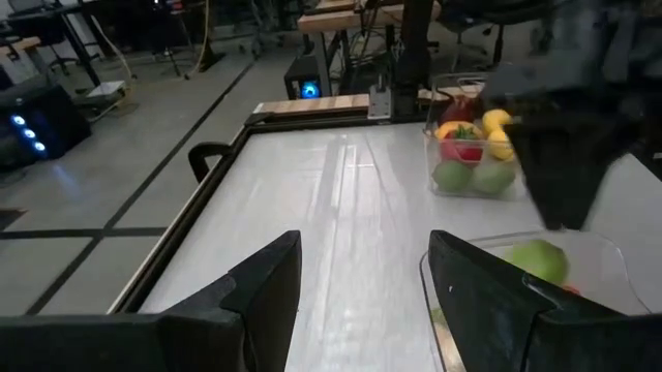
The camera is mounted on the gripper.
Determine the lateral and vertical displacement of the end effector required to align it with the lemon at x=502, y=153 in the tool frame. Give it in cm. 21.7 cm right, 5.3 cm down
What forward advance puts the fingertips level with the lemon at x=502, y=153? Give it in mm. 348 mm
